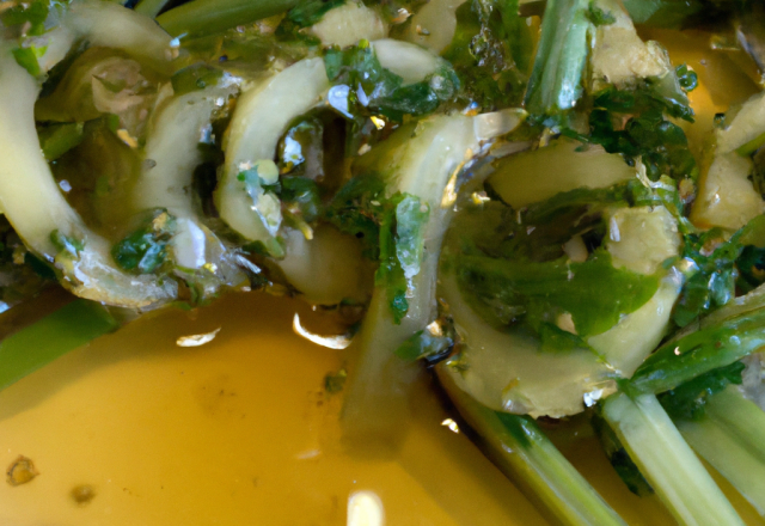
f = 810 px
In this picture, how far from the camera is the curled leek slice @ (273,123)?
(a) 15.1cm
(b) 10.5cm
b
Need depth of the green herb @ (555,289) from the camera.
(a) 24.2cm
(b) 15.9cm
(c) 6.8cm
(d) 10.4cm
d
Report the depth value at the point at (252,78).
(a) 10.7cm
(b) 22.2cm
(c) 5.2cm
a
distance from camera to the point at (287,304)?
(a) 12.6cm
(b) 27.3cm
a
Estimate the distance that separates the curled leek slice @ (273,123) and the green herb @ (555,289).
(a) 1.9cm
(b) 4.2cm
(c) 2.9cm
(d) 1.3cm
b
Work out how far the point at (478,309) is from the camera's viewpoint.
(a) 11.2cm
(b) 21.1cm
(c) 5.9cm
a
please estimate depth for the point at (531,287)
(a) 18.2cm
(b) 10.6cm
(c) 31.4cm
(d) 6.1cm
b
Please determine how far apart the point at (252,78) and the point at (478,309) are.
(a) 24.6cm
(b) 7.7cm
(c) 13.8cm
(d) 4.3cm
d
